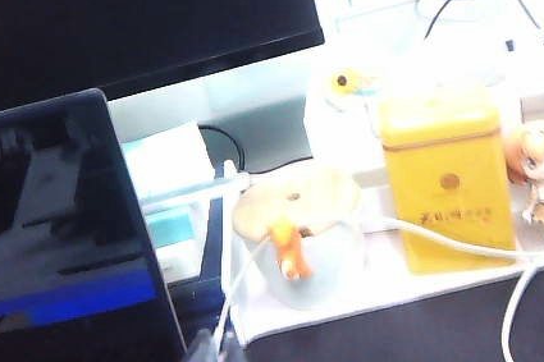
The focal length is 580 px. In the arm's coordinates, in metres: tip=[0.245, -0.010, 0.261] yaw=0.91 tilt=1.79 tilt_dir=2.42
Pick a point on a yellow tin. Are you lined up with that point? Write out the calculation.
Yellow tin: at (443, 175)
Going straight down, the gripper lands: below the picture
Offset right in the picture: about 0.094 m
Offset up in the picture: about 0.316 m
Picture right, in the arm's axes = (cos(yaw), sin(yaw)) = (cos(0.91), sin(0.91)) = (0.614, 0.790)
Picture up, in the arm's axes = (-sin(yaw), cos(yaw)) = (-0.790, 0.614)
Move = offset right * picture right + offset up * picture up = 0.094 * (0.614, 0.790) + 0.316 * (-0.790, 0.614) = (-0.192, 0.268) m
Target = tip + move = (0.245, -0.010) + (-0.192, 0.268) = (0.053, 0.258) m
Length of the move = sqrt((-0.192)^2 + 0.268^2) = 0.330 m
Lined up (within 0.02 m)? 0.330 >= 0.02, so no
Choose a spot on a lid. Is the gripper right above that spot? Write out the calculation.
Lid: at (300, 193)
Going straight down, the gripper lands: below the picture
Offset right in the picture: about -0.015 m
Offset up in the picture: about 0.345 m
Picture right, in the arm's axes = (cos(yaw), sin(yaw)) = (cos(0.91), sin(0.91)) = (0.614, 0.790)
Picture up, in the arm's axes = (-sin(yaw), cos(yaw)) = (-0.790, 0.614)
Move = offset right * picture right + offset up * picture up = -0.015 * (0.614, 0.790) + 0.345 * (-0.790, 0.614) = (-0.282, 0.200) m
Target = tip + move = (0.245, -0.010) + (-0.282, 0.200) = (-0.037, 0.190) m
Length of the move = sqrt((-0.282)^2 + 0.200^2) = 0.346 m
Lined up (within 0.02 m)? 0.346 >= 0.02, so no
